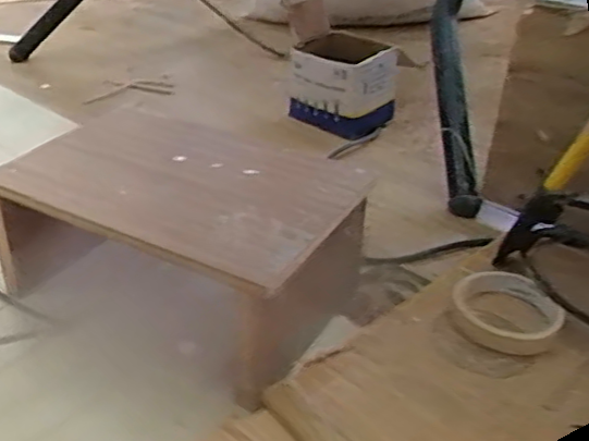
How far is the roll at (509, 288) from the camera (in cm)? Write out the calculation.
Endpoints: (454, 286), (564, 322)
Physical size ≈ 10.0 cm
Apparent size = √((564 - 454)² + (322 - 286)²) = 116 px
Focal length ≈ 690 px
Distance = focal length · physical size / apparent size = 690 · 10.0 / 116 = 59.5 cm
